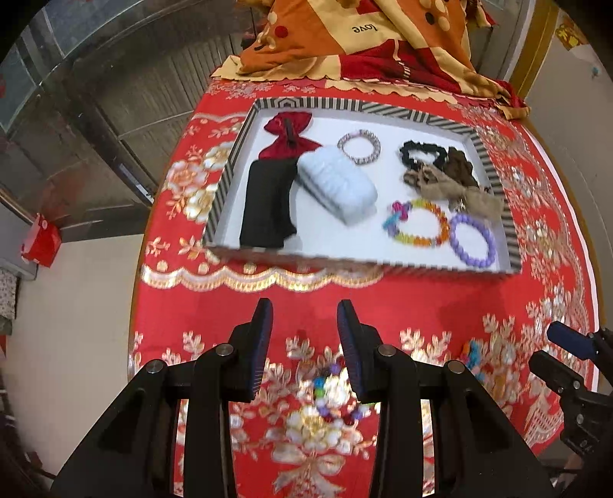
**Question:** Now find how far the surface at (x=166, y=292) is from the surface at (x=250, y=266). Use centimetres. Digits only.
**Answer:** 9.6

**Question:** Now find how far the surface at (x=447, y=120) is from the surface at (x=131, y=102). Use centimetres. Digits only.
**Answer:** 99.2

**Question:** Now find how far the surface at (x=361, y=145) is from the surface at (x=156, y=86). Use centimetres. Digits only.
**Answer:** 78.5

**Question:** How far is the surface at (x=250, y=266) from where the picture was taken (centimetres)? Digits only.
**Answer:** 22.6

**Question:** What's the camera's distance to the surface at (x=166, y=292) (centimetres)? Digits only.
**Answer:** 21.5

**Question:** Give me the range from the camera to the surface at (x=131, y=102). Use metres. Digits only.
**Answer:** 0.580

